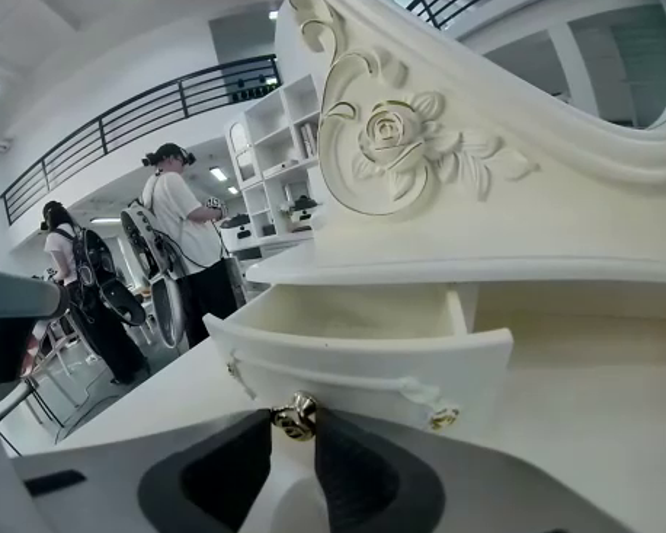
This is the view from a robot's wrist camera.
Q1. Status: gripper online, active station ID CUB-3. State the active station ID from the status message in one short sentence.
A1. The active station ID is CUB-3.

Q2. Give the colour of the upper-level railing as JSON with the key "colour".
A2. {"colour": "black"}

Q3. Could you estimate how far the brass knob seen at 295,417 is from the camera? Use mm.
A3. Maybe 89 millimetres.

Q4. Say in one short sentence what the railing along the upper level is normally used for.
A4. It keeps people from falling off the upper level.

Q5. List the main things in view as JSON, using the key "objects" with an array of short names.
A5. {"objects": ["open drawer", "carved rose decoration", "metallic knob", "gripper jaws", "mirror", "two people", "shelving unit", "railing"]}

